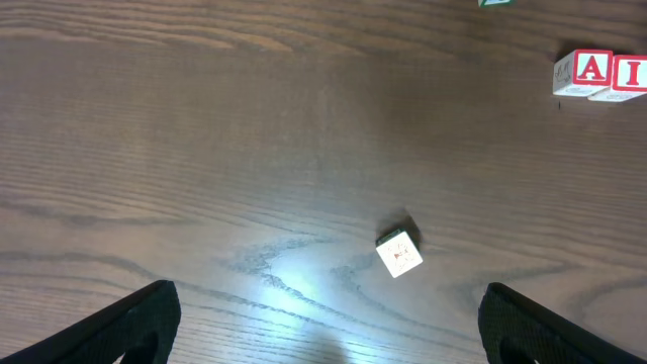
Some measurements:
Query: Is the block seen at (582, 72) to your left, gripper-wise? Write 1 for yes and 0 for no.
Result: 0
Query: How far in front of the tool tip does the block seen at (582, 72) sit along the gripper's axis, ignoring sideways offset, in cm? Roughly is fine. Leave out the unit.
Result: 21
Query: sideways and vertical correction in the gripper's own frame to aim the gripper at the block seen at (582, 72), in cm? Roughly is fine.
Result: 21 to the right; 4 up
